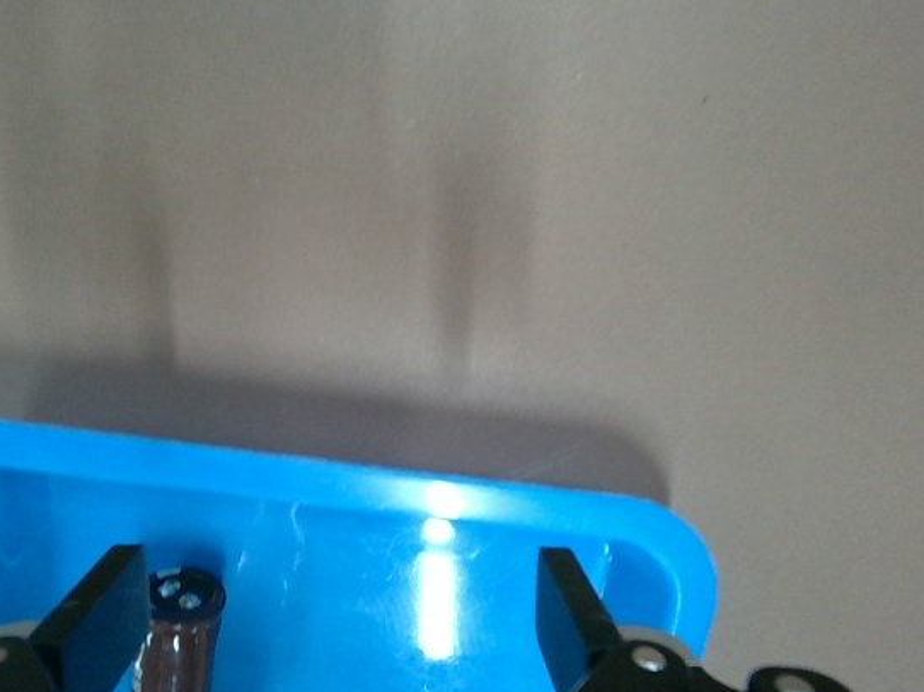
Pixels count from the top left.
how far do the fingers have to go forward to get to the dark brown cylindrical capacitor
Give it in cm.
Answer:
4.0
what's the in-plane offset to the dark brown cylindrical capacitor from the tool tip's line
Give it in cm.
Answer:
left by 5.7; down by 5.1
